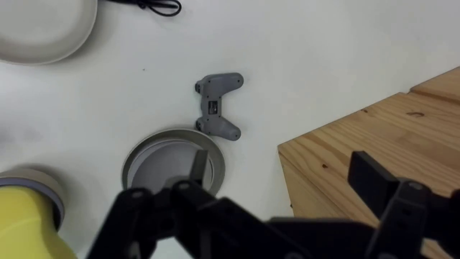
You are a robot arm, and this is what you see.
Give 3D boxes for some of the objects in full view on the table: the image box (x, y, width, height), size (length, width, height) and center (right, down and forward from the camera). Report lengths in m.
- gray game controller: [195, 73, 49, 68], [0.138, 0.089, 0.049], [-0.027, -0.050, 0.558] m

